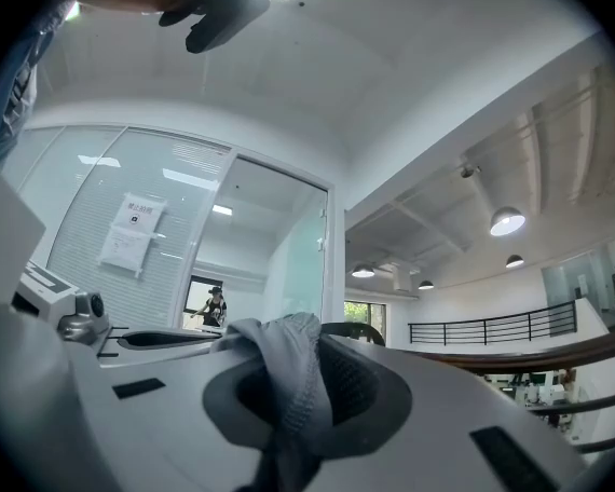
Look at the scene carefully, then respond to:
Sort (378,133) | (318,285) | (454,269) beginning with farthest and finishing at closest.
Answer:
1. (454,269)
2. (378,133)
3. (318,285)

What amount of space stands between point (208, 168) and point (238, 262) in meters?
2.619

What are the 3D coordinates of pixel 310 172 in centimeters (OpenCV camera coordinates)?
(2.1, -68.3, 144.0)

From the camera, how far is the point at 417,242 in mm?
4157

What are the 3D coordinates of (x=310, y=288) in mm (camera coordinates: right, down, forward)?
(21, 354, 1323)

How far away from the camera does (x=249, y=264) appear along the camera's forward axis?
3.472 m

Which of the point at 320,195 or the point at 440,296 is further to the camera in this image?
the point at 440,296

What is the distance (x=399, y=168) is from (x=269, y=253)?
3187 mm

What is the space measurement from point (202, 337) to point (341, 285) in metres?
1.123

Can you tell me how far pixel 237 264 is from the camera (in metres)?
3.361

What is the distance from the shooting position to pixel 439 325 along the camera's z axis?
428.7cm

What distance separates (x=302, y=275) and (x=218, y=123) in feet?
5.357

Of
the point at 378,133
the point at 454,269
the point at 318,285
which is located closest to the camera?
the point at 318,285

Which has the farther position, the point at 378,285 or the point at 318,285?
the point at 378,285

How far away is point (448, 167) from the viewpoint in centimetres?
211.5

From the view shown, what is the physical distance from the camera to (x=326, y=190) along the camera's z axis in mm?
1514

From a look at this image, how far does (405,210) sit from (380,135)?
2.156 meters

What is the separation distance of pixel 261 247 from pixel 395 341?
5506 mm

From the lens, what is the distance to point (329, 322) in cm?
103.3

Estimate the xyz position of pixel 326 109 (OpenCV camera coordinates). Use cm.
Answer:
(23.2, -183.9, 183.4)

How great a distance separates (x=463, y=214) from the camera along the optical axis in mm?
2908

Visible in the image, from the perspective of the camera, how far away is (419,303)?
5035mm

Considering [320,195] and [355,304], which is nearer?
[320,195]
